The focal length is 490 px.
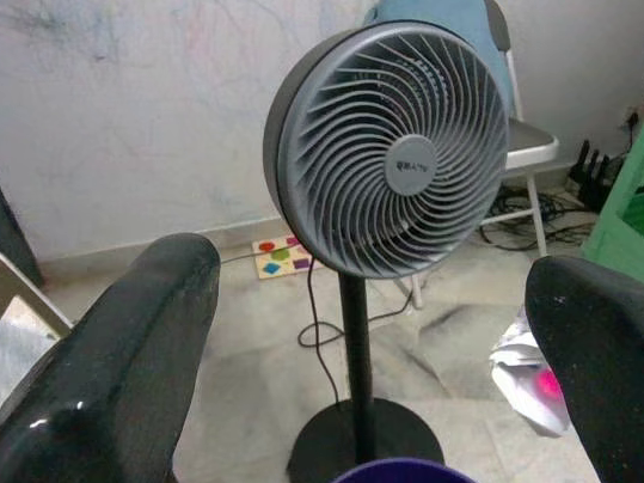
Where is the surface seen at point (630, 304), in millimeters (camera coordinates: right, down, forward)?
(46, 9, 71)

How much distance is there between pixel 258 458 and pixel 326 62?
2.588 ft

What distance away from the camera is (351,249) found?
19.74 inches

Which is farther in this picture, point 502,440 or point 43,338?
point 502,440

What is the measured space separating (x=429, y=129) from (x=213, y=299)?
421 millimetres

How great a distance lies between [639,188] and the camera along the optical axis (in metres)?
1.117

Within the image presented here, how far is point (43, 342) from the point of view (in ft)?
0.991

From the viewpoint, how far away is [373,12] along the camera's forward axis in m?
1.242

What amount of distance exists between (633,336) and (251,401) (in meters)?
1.063

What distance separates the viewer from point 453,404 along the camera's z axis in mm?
1028

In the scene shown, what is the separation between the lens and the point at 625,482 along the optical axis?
0.071 meters

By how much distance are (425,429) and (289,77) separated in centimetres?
75.8

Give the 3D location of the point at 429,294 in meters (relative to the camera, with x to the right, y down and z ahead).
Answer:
(0.295, 0.146, 1.314)

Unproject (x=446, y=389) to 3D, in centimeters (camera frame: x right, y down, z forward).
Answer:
(27.5, 32.6, 106.0)

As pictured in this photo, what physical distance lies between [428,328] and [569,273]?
1168mm

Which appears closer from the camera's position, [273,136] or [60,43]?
[273,136]

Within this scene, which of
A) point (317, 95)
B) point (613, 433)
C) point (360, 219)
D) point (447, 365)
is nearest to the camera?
point (613, 433)

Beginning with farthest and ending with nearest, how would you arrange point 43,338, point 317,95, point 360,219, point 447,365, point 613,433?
point 447,365
point 360,219
point 317,95
point 43,338
point 613,433

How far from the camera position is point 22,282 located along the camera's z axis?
14.19 inches

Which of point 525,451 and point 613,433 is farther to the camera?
point 525,451

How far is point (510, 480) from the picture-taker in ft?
2.928

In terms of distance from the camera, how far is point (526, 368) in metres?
0.311

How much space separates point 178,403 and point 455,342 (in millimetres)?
1162
